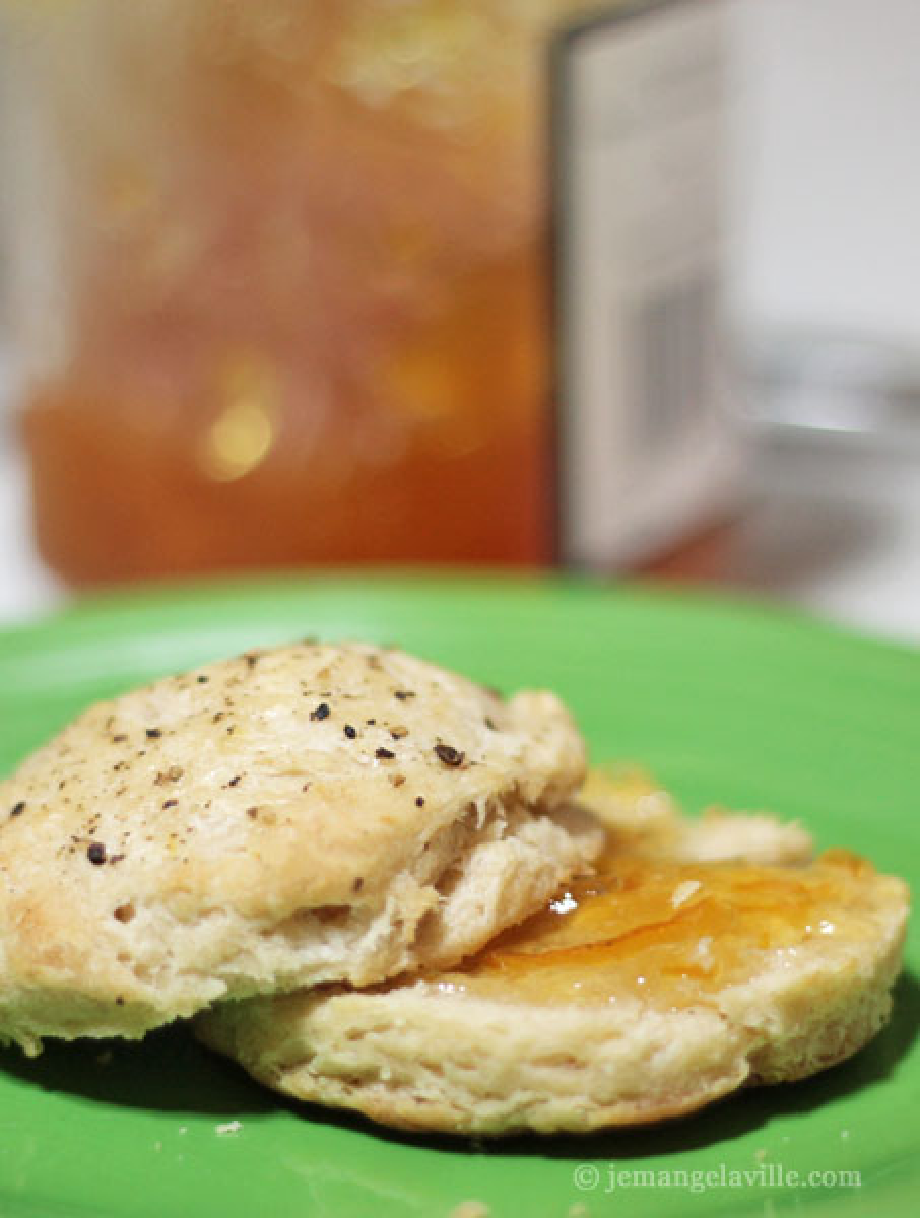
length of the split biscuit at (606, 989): 0.06 m
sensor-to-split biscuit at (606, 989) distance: 0.25 m
